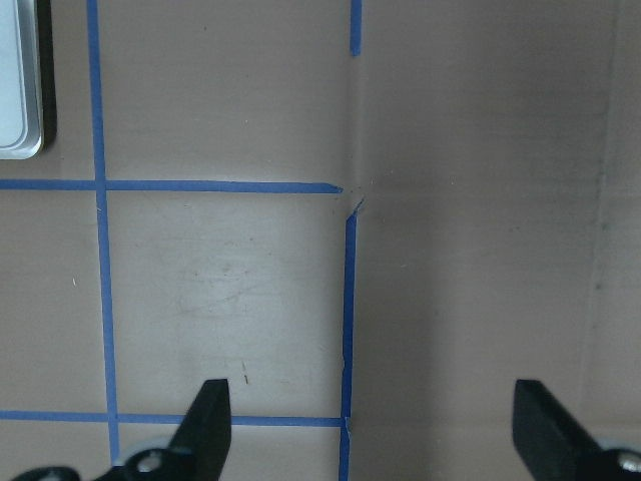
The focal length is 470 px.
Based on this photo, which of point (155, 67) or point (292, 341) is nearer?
point (155, 67)

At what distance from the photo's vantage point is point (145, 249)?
1.492ft

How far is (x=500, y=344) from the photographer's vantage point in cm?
47.4

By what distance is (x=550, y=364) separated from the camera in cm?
47.9

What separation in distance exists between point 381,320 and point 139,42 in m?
0.345

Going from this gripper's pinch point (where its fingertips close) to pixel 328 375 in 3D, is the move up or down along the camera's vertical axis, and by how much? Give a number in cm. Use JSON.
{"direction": "down", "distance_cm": 10.0}

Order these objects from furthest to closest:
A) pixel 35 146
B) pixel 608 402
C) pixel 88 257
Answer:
pixel 608 402 > pixel 88 257 > pixel 35 146

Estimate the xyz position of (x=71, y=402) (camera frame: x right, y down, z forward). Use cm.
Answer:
(-26.6, 16.9, 48.3)

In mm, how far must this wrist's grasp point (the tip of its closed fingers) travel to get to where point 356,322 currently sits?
313

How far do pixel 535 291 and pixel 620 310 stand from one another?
9.1 cm

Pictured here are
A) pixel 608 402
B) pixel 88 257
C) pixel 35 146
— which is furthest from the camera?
pixel 608 402

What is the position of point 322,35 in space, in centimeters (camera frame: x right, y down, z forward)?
(-0.6, -18.3, 42.1)

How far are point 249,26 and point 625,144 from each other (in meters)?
0.364

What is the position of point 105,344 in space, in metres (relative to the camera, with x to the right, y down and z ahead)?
(-0.225, 0.106, 0.472)

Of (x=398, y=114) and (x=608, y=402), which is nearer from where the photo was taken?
(x=398, y=114)

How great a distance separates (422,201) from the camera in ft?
1.469

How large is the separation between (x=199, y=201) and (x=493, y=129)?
28.4 centimetres

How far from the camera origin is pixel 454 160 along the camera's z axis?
1.447 ft

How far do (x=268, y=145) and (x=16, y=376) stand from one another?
1.151ft

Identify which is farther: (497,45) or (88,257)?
(88,257)

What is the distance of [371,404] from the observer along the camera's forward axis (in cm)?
48.4

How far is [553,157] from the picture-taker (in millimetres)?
441

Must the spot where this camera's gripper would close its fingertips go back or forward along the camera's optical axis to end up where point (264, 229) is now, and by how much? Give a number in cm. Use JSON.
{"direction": "forward", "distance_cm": 29.3}

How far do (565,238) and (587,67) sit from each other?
0.159m

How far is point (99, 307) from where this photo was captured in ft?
1.525

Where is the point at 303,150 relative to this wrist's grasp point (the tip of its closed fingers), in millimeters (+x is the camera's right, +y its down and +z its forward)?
(-35, -121, 280)

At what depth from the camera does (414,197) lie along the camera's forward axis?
447 mm
